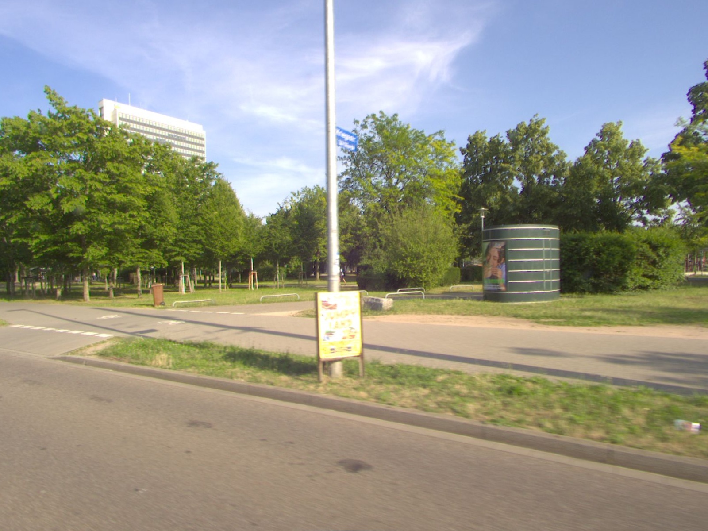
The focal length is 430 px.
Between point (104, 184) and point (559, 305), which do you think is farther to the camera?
point (104, 184)

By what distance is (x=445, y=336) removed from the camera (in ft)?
29.6

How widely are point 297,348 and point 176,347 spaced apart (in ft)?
8.18

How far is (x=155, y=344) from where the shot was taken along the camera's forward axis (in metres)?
9.02

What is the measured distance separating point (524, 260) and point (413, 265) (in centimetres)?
996

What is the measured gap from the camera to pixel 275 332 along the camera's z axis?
1013 cm

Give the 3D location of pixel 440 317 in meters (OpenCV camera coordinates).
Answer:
(2.40, 1.40, 12.15)

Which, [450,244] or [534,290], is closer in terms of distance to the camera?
[534,290]

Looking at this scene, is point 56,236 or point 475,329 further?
point 56,236

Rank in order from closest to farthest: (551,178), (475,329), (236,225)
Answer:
(475,329)
(236,225)
(551,178)

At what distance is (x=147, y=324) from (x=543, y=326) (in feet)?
35.0

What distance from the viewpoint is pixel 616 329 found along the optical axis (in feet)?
31.0

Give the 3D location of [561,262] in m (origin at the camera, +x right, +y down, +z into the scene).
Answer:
(9.09, -0.14, 19.17)

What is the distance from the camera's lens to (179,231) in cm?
2748

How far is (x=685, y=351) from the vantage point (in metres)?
7.05

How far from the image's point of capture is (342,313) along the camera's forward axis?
593 cm

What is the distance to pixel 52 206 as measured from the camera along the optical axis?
1937cm

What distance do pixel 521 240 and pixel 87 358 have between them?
44.2ft

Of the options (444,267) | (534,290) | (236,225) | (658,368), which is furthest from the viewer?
(236,225)

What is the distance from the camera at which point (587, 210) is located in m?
33.9

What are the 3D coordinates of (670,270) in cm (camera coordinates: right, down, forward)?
(1505, 23, 2091)

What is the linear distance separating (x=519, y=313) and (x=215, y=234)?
71.1ft

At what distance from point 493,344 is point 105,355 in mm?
7239
